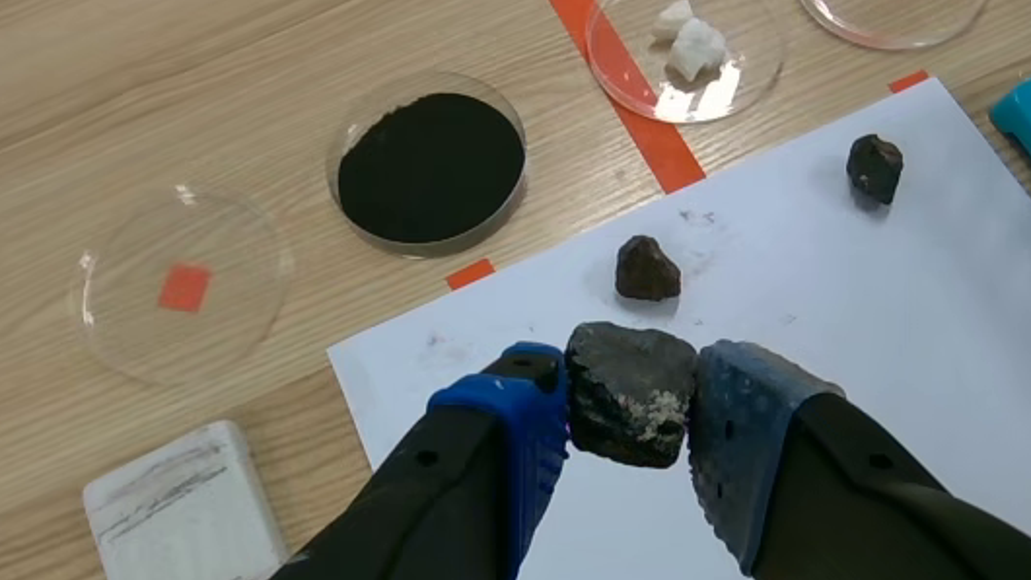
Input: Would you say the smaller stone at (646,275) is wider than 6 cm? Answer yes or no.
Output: No
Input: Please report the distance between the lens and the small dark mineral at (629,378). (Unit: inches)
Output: 5.4 in from the camera.
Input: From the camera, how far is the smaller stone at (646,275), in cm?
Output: 30.5 cm, roughly.
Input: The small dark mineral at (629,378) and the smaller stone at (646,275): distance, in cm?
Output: approx 17.4 cm
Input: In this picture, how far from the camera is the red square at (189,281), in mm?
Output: About 334 mm.
